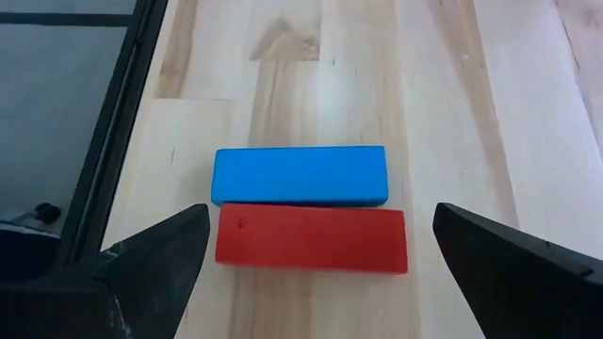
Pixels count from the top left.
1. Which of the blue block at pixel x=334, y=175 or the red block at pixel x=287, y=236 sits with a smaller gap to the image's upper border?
The blue block
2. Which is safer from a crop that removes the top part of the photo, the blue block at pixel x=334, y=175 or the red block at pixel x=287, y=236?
The red block
